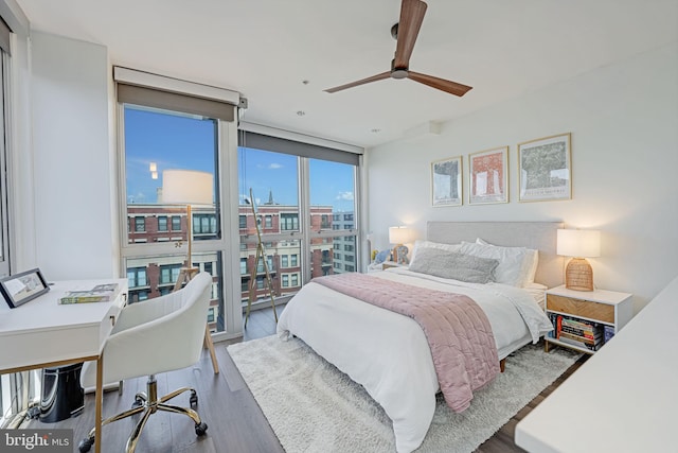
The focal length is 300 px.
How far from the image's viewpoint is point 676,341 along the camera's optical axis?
0.83m

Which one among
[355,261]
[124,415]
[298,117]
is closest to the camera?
[124,415]

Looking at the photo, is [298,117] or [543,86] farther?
[298,117]

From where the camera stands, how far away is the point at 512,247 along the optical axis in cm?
329

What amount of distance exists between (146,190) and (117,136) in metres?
0.53

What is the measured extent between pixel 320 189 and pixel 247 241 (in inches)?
60.3

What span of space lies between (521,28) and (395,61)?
38.8 inches

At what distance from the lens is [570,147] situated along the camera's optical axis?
296cm

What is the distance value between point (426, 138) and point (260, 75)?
2537 mm

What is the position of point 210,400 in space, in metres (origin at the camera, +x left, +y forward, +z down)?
(0.93, 2.14, 1.26)

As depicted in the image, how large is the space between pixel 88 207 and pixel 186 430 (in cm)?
175

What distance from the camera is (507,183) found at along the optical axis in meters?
3.46

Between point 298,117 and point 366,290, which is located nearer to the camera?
point 366,290

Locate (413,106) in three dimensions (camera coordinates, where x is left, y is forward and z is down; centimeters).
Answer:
(-89, 353, -143)

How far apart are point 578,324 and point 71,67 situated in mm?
4579

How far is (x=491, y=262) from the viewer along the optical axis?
119 inches

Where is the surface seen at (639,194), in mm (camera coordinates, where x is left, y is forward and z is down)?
(-2617, 2582, -277)

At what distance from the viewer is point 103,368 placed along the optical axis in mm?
1470

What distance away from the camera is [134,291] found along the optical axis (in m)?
2.90

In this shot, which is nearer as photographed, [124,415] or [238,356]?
[124,415]

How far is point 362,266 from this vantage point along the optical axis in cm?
547

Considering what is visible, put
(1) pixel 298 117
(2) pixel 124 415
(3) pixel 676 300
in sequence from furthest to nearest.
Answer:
(1) pixel 298 117
(2) pixel 124 415
(3) pixel 676 300

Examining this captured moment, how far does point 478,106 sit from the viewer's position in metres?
3.57
